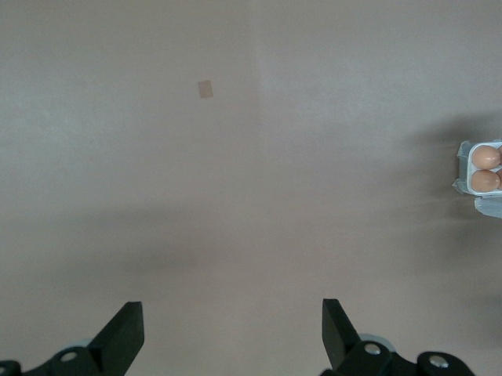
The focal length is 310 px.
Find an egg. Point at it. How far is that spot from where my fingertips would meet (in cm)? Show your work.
Where the fingertips would meet: at (234, 306), depth ~ 16.4 cm
Egg: at (485, 156), depth ~ 54.3 cm
Ahead = object depth - fingertip depth = 54.3 - 16.4 = 37.9 cm
Right of the fingertips ~ 42.8 cm
Down from the fingertips ~ -12.6 cm
Distance = sqrt(ahead**2 + right**2 + down**2) = sqrt(37.9**2 + 42.8**2 + (-12.6)**2) = 58.5 cm
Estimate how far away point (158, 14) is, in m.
0.533
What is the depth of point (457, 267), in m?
0.619
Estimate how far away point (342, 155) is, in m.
0.579
